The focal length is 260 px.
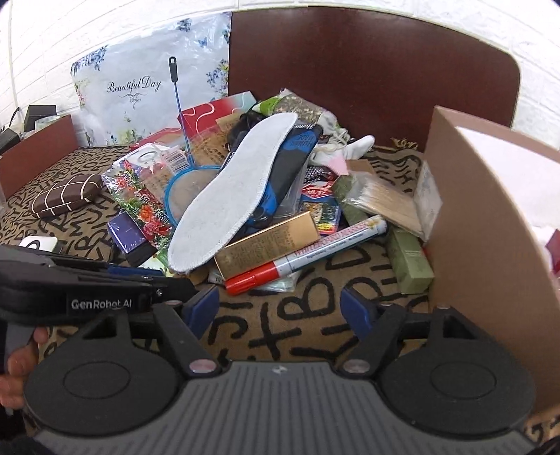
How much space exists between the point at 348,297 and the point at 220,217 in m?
0.13

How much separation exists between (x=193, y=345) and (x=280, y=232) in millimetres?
138

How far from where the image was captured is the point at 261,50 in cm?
35.0

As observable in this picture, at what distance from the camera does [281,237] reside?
0.20 meters

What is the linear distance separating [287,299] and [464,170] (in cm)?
16.3

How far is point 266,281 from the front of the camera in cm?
19.8

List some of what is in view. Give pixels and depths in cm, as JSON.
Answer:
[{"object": "gold box", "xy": [268, 242], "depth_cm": 19.7}, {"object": "red-capped marker", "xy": [305, 256], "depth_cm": 19.9}, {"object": "grey felt insole", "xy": [231, 193], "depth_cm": 22.7}, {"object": "dark board", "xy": [368, 70], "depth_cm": 33.0}, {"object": "flowered bag", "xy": [140, 95], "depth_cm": 44.6}, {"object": "open cardboard box", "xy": [490, 224], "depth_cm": 10.5}]

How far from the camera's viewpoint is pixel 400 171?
1.107 ft

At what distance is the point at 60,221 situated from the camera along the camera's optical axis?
281 millimetres

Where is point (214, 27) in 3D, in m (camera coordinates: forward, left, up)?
(0.334, 0.116, 0.343)

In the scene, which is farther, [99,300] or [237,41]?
[237,41]

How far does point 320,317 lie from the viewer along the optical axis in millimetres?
185

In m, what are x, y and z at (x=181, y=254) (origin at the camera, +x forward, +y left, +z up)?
(0.200, 0.081, -0.021)

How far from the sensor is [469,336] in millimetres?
61

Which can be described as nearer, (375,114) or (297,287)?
(297,287)

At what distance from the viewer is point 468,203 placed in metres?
0.14

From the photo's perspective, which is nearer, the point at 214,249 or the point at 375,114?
the point at 214,249

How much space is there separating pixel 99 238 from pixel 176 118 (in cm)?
31.8
